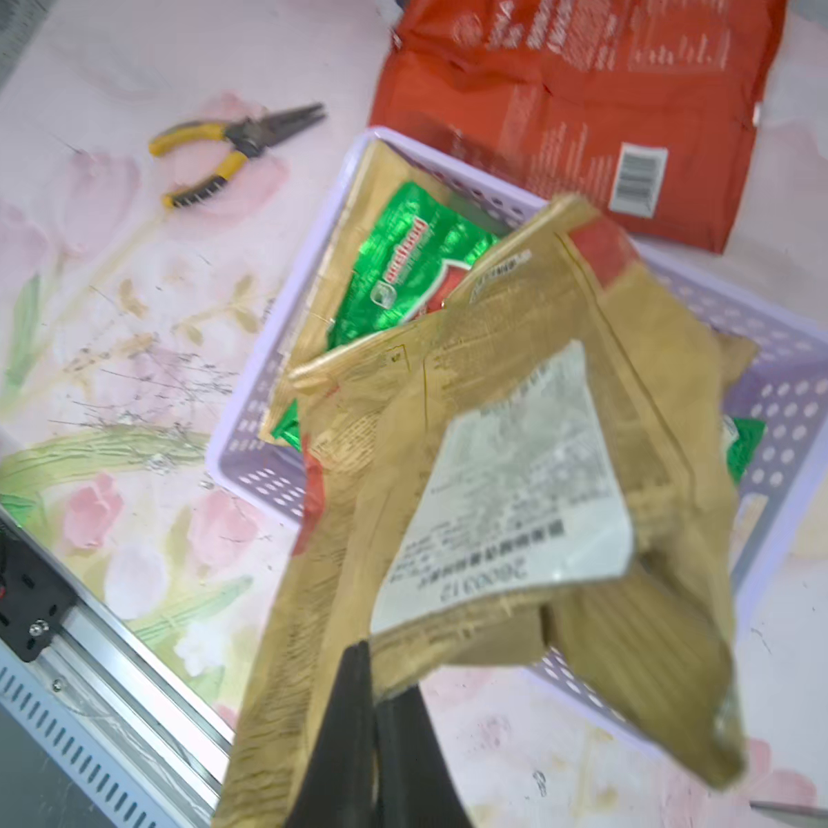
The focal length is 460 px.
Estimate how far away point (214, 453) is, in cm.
31.9
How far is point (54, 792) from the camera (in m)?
0.412
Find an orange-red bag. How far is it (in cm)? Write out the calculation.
Location: (603, 99)
Endpoints: (394, 38), (755, 127)
Span in pixels = √((755 - 394)² + (127 - 38)²) = 372 px
True span ≈ 27.5 cm
Distance = focal length · true span / span in pixels = 460 · 27.5 / 372 = 34.0 cm
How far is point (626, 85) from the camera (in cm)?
35.1
